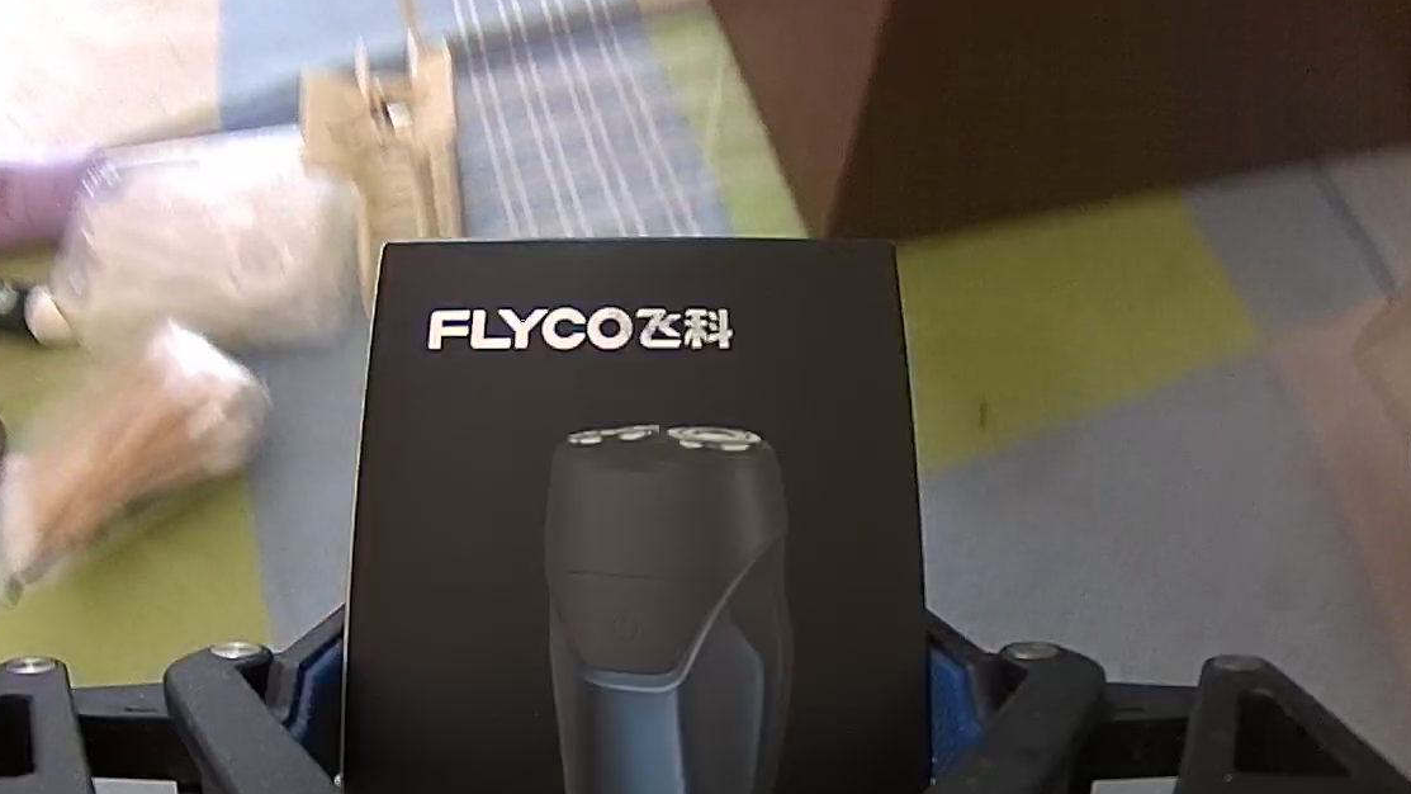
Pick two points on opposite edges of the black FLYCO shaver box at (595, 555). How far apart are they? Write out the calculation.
True span ≈ 7.4 cm
Endpoints: (353, 557), (919, 554)
Span in pixels = √((919 - 353)² + (557 - 554)²) = 566 px
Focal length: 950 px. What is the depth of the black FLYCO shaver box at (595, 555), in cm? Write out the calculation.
Distance = focal length × true span / span in pixels = 950 × 7.4 / 566 = 12.4 cm
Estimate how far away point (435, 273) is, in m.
0.133
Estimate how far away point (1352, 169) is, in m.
0.283
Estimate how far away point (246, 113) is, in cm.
29.3
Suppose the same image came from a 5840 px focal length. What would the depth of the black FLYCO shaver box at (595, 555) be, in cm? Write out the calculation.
Distance = focal length × true span / span in pixels = 5840 × 7.4 / 566 = 76.4 cm
